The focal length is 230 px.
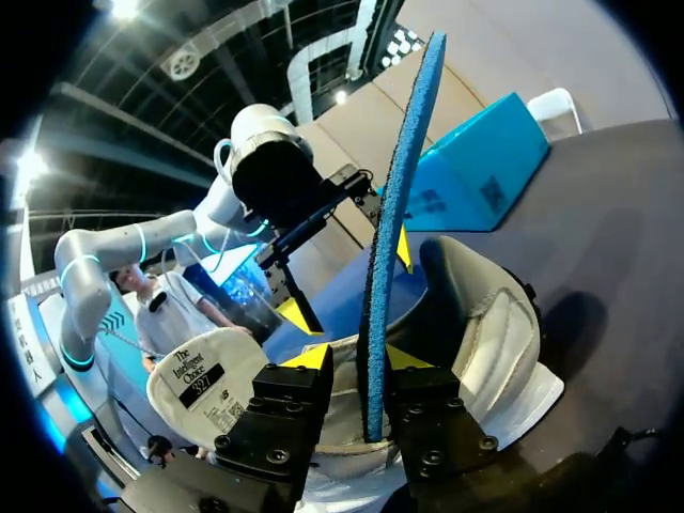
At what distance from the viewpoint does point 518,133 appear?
0.913 ft

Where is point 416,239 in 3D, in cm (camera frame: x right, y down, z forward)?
(13.5, -5.3, 50.4)

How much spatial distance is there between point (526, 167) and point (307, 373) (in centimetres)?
43.5

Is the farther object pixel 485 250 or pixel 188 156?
pixel 188 156

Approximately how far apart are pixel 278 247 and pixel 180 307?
121.6 cm

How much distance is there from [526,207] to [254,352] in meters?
0.362

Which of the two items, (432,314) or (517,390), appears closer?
(517,390)

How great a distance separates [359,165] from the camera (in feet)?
7.035

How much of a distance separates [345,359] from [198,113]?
17.926 ft

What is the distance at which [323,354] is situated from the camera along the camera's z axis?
101 millimetres

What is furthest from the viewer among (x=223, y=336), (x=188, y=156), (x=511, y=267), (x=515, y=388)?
(x=188, y=156)

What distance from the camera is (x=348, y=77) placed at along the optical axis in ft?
14.686

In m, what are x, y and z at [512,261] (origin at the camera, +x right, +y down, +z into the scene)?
(0.175, -0.002, 0.211)

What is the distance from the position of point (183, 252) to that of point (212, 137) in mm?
5394

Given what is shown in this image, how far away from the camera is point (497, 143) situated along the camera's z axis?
27.1cm

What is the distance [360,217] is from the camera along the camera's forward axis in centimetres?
198.1

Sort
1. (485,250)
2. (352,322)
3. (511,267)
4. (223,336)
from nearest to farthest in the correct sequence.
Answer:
(223,336), (511,267), (485,250), (352,322)

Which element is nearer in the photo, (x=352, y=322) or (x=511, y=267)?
(x=511, y=267)

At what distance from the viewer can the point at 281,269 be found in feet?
0.645

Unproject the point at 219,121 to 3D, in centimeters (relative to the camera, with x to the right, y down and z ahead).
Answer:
(-314.9, -324.0, 367.7)

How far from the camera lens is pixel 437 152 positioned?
0.261 m

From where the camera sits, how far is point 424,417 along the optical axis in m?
0.061

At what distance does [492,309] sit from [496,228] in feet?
0.849
